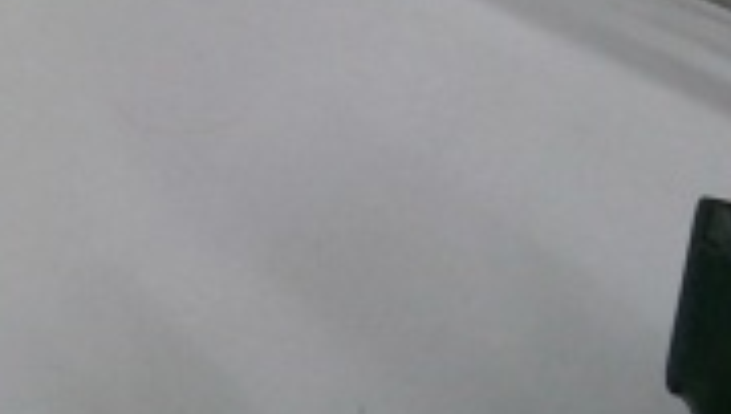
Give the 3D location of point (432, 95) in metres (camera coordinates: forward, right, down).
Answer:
(0.194, 0.014, -0.024)

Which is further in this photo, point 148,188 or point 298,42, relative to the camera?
point 298,42

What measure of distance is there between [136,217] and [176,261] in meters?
0.014

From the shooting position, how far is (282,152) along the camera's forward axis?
18.3cm

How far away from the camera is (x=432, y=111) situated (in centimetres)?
19.1

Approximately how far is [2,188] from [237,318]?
0.061 m

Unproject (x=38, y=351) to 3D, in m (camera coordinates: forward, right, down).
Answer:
(0.153, -0.059, 0.026)

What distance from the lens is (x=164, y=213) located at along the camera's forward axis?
0.173 m

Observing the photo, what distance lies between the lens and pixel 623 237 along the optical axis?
0.559 ft

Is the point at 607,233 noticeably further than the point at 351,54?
No

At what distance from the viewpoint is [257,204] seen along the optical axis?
0.174 metres

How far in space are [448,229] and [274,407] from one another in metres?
0.048

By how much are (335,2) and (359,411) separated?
0.349 ft

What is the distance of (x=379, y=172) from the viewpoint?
180 mm

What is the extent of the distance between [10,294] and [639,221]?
0.118 m

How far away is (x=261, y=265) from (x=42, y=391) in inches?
1.79

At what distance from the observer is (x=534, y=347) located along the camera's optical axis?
0.156 meters

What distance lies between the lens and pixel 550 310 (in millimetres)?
160

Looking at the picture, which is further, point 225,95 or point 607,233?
point 225,95

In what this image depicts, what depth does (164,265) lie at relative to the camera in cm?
16.5

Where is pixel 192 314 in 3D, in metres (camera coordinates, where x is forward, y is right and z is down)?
(0.158, -0.032, 0.019)
